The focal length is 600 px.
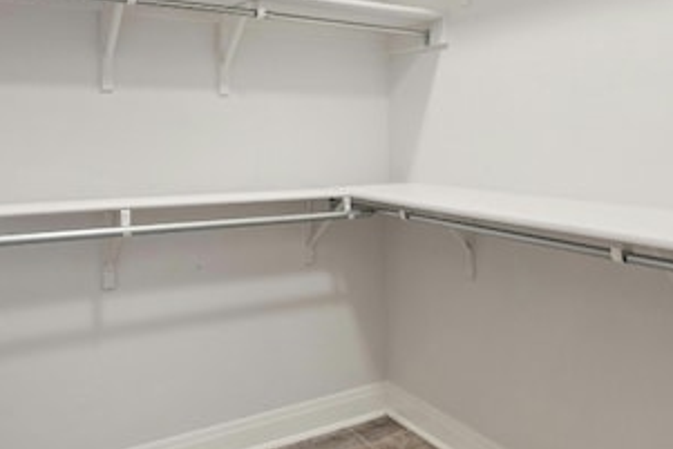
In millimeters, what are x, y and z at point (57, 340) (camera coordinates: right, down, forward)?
(-992, 395, 2216)

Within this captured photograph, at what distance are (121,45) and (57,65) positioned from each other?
0.78 feet

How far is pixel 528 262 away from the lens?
2215 millimetres

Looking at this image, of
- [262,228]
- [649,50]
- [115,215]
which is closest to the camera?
[649,50]

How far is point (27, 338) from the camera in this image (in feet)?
7.11

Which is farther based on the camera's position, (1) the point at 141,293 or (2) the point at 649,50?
(1) the point at 141,293

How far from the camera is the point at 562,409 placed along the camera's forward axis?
7.04ft

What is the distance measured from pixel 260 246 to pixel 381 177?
684 millimetres

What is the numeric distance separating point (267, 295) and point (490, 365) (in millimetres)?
942

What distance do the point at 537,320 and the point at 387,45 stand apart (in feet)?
4.55

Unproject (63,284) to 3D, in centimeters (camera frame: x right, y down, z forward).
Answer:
(-97, 20, 220)

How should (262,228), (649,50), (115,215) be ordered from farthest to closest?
(262,228)
(115,215)
(649,50)

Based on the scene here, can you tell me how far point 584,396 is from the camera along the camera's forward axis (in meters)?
2.07

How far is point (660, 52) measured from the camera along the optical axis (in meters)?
1.69

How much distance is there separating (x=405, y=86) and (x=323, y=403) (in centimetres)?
147

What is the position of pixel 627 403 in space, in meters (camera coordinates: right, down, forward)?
(0.89, 0.53, 1.93)

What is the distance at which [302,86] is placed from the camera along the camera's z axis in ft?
8.46

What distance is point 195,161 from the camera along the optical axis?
2371 mm

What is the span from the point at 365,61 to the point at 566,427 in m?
1.68

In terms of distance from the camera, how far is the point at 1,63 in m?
1.97

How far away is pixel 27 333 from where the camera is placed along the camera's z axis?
217 centimetres

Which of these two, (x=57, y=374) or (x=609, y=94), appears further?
(x=57, y=374)

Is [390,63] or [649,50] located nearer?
[649,50]
